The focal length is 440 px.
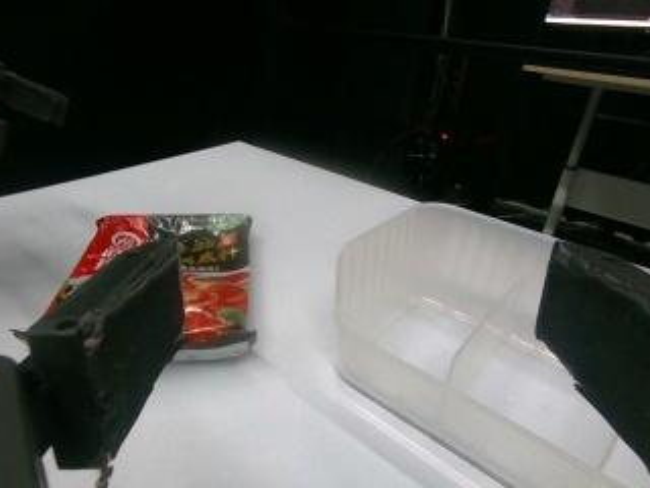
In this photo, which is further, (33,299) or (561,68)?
(561,68)

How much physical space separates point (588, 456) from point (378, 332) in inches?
6.13

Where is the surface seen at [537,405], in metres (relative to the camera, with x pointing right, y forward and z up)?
(0.144, 0.302, -0.110)

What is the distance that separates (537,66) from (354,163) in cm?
84.0

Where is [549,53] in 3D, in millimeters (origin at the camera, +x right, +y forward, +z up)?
(517, 1022, 438)

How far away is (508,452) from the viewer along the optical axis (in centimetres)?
23.0

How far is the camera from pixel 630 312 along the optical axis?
73mm

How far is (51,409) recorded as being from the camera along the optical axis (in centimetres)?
6.6

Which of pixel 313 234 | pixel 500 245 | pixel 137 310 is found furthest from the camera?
pixel 313 234

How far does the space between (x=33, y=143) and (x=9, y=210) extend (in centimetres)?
66.3

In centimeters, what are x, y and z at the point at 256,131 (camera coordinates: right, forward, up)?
(-26.9, 173.7, 44.5)

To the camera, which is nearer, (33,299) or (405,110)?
(33,299)

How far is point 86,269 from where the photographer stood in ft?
1.140

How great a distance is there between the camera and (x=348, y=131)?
66.75 inches

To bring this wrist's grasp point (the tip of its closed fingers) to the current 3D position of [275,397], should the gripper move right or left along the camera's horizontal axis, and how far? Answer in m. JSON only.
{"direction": "left", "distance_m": 0.039}

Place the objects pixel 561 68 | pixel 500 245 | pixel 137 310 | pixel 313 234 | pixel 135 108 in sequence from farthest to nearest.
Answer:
pixel 135 108
pixel 561 68
pixel 313 234
pixel 500 245
pixel 137 310

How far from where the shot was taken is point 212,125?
1557mm

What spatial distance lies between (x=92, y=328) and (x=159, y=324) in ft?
0.063

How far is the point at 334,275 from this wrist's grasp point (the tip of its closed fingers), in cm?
31.4

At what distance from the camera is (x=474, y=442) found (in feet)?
0.801

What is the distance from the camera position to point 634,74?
3.138 ft

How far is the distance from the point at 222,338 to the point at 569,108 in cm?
213.1

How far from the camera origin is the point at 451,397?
0.238 metres

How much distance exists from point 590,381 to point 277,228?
1.427 feet

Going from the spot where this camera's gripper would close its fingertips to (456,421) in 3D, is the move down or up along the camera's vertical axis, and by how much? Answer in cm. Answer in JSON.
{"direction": "down", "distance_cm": 9.2}

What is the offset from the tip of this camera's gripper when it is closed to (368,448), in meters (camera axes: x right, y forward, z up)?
(0.019, 0.150, -0.115)

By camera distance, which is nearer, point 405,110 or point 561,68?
point 561,68
